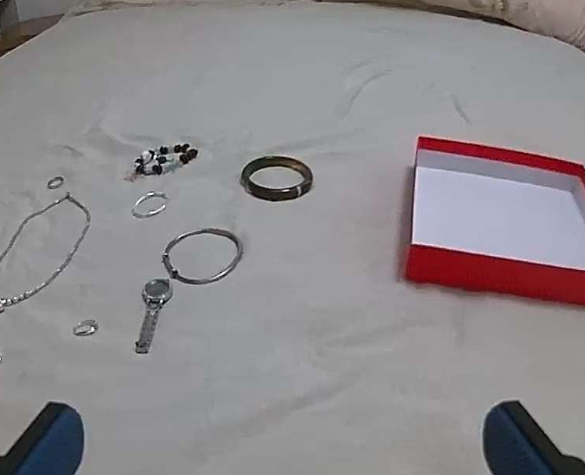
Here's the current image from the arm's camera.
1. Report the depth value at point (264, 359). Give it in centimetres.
32.1 cm
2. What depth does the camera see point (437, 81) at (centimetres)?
79.0 cm
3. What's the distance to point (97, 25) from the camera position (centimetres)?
122.4 cm
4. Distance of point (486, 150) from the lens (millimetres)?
504 mm
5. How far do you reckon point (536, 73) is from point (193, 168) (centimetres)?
78.6 cm
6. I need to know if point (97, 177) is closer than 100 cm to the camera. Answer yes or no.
yes
